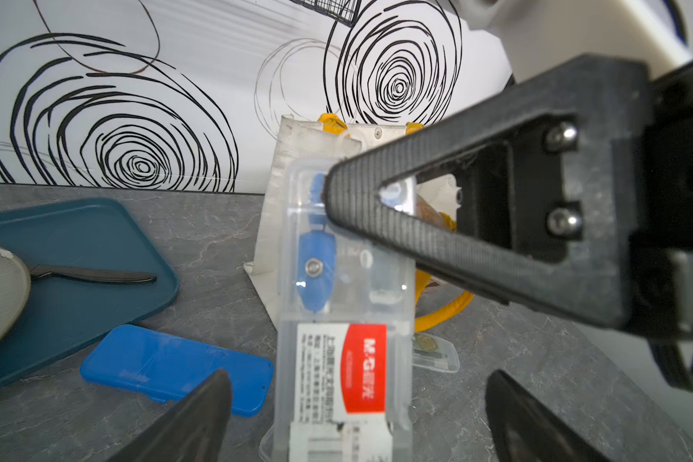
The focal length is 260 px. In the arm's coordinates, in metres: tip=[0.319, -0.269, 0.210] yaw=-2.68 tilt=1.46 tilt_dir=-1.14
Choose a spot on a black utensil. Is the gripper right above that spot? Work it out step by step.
Black utensil: pixel (95, 275)
Going straight down, the gripper lands at: (360, 377)
Offset right in the picture ≈ -0.248 m
Offset up in the picture ≈ 0.168 m
Picture right, in the arm's axes = (cos(yaw), sin(yaw)) = (cos(-2.68), sin(-2.68)) = (-0.895, -0.445)
Picture up, in the arm's axes = (-sin(yaw), cos(yaw)) = (0.445, -0.895)
Move = offset right × picture right + offset up × picture up = -0.248 × (-0.895, -0.445) + 0.168 × (0.445, -0.895) = (0.297, -0.040) m
Goal = tip + move = (0.319, -0.269) + (0.297, -0.040) = (0.616, -0.309) m
Length of the move = √(0.297² + (-0.040)²) = 0.300 m
Lined up (within 0.02 m)? 0.300 ≥ 0.02, so no
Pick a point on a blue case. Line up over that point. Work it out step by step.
Blue case: pixel (156, 364)
Going straight down, the gripper lands at: (360, 377)
Offset right in the picture ≈ -0.137 m
Offset up in the picture ≈ 0.087 m
Picture right, in the arm's axes = (cos(yaw), sin(yaw)) = (cos(-2.68), sin(-2.68)) = (-0.895, -0.445)
Picture up, in the arm's axes = (-sin(yaw), cos(yaw)) = (0.445, -0.895)
Move = offset right × picture right + offset up × picture up = -0.137 × (-0.895, -0.445) + 0.087 × (0.445, -0.895) = (0.161, -0.017) m
Goal = tip + move = (0.319, -0.269) + (0.161, -0.017) = (0.480, -0.286) m
Length of the move = √(0.161² + (-0.017)²) = 0.162 m
Lined up before the move (within 0.02 m)? 0.162 ≥ 0.02, so no
